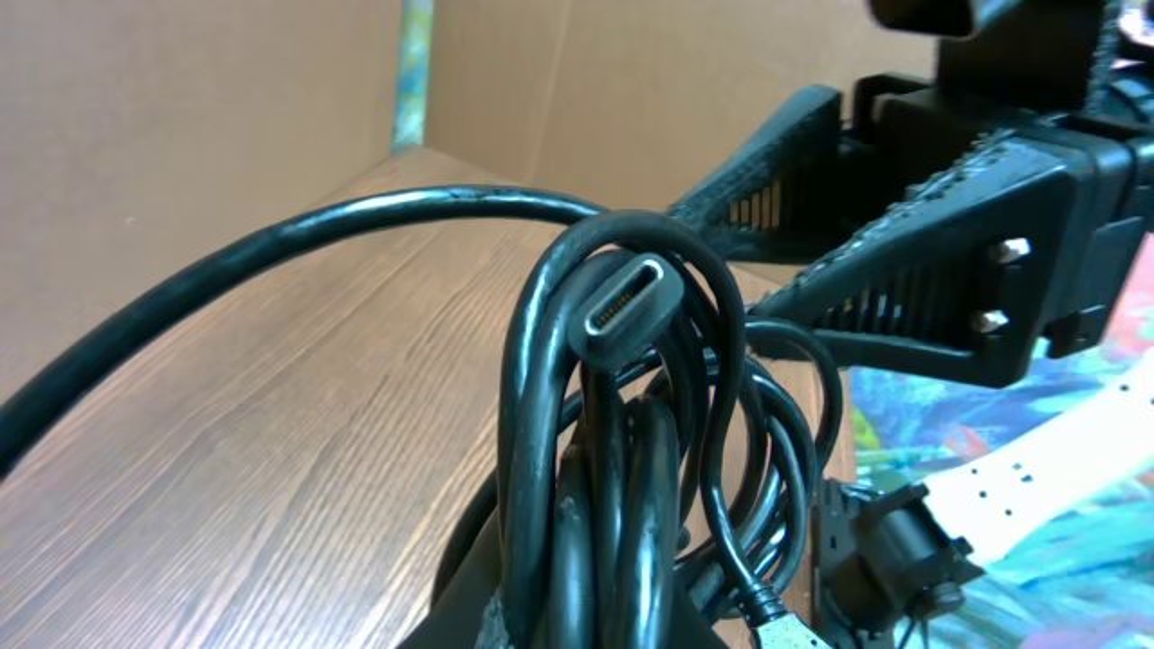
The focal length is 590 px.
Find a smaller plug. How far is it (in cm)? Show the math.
Location: (622, 303)
Edge pixels: (600, 286), (653, 340)
Size in the image = √((653 − 600)² + (340 − 286)²) = 76 px
Actual size ≈ 1.1 cm
Distance = focal length × actual size ÷ size in the image = 590 × 1.1 ÷ 76 = 8.5 cm
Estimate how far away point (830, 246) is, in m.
0.216
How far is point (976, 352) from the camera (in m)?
0.154
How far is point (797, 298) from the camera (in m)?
0.145
